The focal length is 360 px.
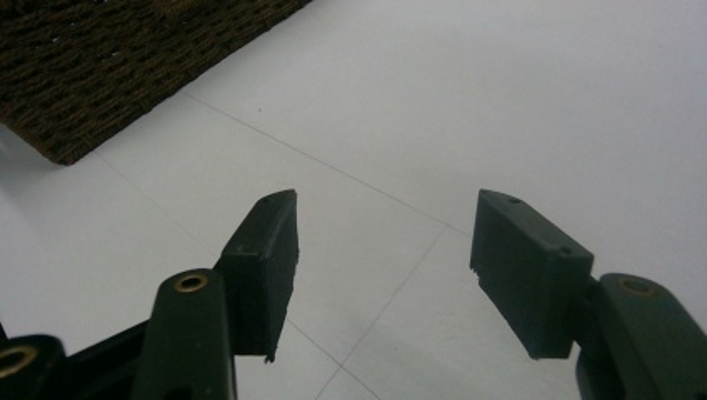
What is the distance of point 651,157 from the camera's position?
0.202m

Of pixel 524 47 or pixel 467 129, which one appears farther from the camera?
pixel 524 47

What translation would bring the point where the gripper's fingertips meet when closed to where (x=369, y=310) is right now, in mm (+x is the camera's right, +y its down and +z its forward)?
(-1, 49, 68)

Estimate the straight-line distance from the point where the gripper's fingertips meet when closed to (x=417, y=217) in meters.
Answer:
0.100

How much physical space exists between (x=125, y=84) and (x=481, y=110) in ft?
0.956

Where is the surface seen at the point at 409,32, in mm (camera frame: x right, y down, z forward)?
(52, -154, 333)

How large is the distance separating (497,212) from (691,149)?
0.192 m

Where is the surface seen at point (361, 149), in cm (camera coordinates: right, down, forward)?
(0.6, -3.5, 25.1)

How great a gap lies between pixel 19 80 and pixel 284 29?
22.8 centimetres

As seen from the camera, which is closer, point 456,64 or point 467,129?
point 467,129

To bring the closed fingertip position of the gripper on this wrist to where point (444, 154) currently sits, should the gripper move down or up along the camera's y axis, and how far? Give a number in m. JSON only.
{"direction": "up", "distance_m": 0.036}

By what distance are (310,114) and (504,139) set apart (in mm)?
144

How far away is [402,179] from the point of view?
227 mm

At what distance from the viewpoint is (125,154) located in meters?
0.298

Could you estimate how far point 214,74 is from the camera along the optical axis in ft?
1.154

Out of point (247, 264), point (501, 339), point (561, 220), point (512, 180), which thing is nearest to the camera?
point (247, 264)

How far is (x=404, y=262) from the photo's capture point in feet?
0.632

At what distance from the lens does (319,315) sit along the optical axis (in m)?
0.184

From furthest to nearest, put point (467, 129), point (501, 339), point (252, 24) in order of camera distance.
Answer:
point (252, 24) → point (467, 129) → point (501, 339)

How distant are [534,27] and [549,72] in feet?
0.210

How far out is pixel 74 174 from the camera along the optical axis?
0.966 feet

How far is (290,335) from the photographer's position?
0.180 meters

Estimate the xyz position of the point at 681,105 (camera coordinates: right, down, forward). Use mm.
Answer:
(201, -57, 221)

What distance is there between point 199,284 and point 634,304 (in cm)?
7.5

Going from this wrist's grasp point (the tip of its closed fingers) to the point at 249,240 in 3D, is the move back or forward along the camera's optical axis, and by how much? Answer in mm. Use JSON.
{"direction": "back", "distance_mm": 37}

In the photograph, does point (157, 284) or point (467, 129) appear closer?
point (157, 284)

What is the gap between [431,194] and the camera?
0.217 metres
